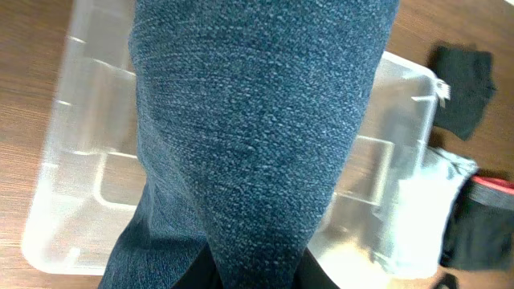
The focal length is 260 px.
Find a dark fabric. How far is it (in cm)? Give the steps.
Position in the image: (461, 67)
Edge pixels: (461, 49), (466, 140)
Size in pixels = √((466 - 461)² + (140 - 49)²) = 91 px
Actual size ≈ 17.8 cm
Depth = focal length · actual size / size in pixels = 260 · 17.8 / 91 = 50.9 cm
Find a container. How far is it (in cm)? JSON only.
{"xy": [91, 172], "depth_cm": 32.6}
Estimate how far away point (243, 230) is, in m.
0.069
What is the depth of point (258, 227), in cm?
6.9
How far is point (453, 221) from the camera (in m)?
0.527
